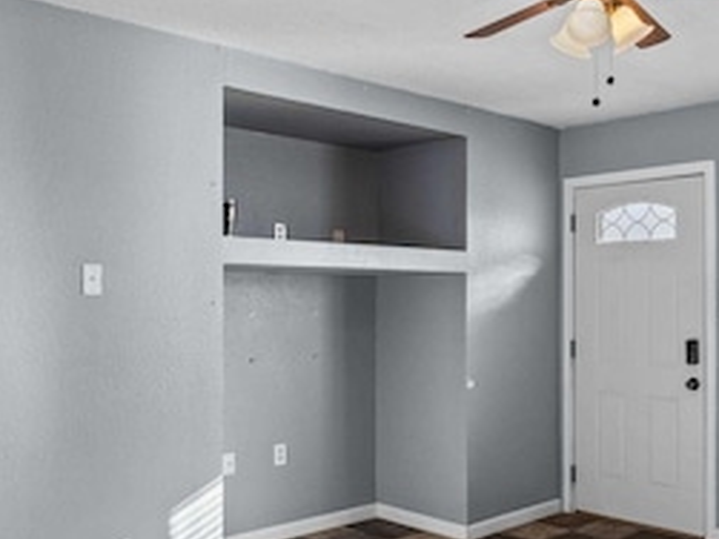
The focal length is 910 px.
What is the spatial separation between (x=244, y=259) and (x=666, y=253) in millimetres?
2388

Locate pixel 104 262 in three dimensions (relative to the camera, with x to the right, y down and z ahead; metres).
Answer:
(-0.95, -0.02, 3.68)

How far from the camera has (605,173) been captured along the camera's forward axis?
5309mm

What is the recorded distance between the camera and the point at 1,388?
3.44 metres

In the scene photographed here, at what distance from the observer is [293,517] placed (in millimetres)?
5227

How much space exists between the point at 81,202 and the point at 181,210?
1.35 feet

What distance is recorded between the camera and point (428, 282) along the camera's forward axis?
5.27 m

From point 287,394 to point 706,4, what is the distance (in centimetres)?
310

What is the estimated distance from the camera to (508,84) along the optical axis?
4562 mm

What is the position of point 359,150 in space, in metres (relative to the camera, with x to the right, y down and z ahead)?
(0.03, -0.71, 5.62)

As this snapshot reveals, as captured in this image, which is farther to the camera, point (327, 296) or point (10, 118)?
point (327, 296)

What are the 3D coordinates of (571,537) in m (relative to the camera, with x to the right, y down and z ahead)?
(1.19, 1.50, 4.89)

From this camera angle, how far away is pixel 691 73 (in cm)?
418

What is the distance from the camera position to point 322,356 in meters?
5.41

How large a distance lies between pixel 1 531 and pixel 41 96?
157cm

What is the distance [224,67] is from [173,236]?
2.56ft

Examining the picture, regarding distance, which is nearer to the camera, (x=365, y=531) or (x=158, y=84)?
(x=158, y=84)

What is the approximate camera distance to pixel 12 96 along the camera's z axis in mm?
3505

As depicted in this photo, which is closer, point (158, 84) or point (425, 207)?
point (158, 84)

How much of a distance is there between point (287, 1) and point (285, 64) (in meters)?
0.88

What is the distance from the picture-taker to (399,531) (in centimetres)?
521
